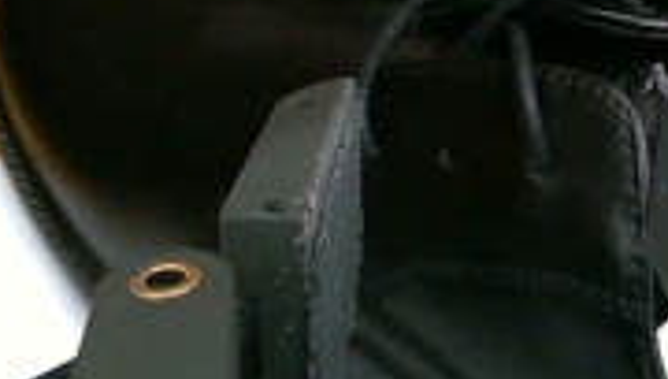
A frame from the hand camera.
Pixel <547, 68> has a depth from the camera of 12.0 centimetres.
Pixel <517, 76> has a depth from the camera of 12.1 centimetres.
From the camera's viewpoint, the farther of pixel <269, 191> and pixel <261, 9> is pixel <261, 9>.
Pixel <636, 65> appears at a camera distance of 15.6 centimetres.
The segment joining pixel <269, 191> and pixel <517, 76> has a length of 5.8 centimetres.
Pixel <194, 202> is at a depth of 17.8 centimetres.
